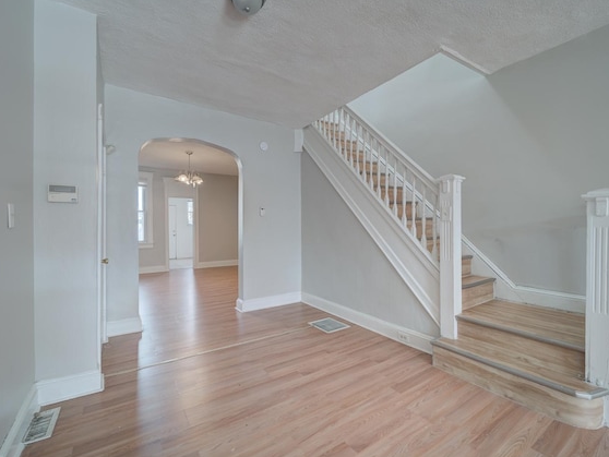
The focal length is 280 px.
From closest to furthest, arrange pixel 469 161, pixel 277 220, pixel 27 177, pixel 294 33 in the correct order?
pixel 27 177
pixel 294 33
pixel 469 161
pixel 277 220

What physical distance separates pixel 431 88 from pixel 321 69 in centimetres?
183

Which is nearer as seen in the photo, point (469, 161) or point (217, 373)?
point (217, 373)

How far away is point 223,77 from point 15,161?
179 cm

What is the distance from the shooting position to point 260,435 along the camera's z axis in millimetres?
1564

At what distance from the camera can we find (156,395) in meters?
1.92

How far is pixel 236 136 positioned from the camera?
360 cm

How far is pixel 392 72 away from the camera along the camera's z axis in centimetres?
258

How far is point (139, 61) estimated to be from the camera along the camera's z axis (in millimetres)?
2370

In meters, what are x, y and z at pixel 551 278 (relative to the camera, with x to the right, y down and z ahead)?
(2.27, 0.46, 2.58)

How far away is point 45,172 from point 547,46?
3.90 m

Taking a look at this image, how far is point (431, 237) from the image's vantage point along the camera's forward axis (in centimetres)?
310

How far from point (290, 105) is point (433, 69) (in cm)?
191

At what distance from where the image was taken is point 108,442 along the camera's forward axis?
150 cm

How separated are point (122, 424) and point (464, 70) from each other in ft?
14.5

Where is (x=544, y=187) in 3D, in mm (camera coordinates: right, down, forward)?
(2213, -386, 2590)

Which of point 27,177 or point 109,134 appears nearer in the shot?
point 27,177

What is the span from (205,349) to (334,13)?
295 centimetres

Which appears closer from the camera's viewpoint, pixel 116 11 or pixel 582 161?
pixel 116 11

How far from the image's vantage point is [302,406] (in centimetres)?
182

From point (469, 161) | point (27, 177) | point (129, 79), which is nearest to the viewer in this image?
point (27, 177)

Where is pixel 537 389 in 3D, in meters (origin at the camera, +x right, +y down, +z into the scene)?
(1.47, 1.02, 1.78)

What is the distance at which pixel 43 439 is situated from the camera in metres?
1.49
